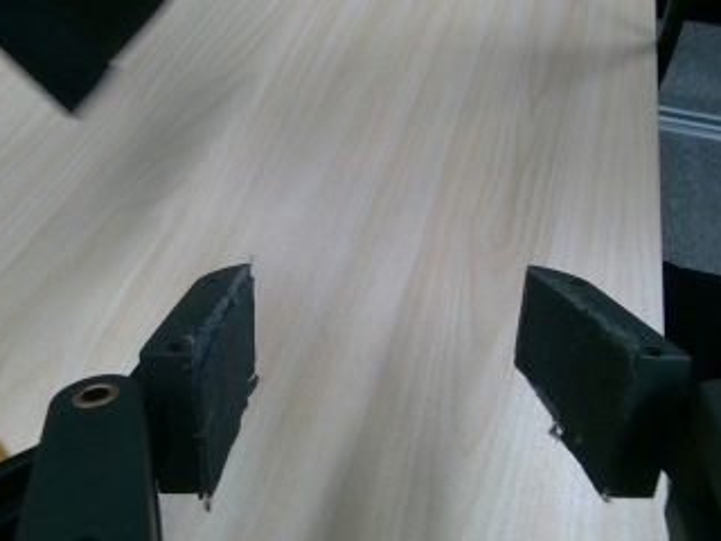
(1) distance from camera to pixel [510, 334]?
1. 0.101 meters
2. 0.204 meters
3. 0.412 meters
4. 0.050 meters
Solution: 2
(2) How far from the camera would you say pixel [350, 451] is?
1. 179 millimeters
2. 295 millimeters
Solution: 1
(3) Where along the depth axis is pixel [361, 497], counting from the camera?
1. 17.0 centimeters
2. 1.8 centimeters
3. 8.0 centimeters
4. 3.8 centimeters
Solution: 1
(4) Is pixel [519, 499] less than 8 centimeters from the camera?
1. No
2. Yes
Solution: 1
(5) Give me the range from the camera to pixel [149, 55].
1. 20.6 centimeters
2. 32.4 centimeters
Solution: 2
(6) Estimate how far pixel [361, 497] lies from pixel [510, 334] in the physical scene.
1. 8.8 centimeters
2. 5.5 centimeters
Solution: 1
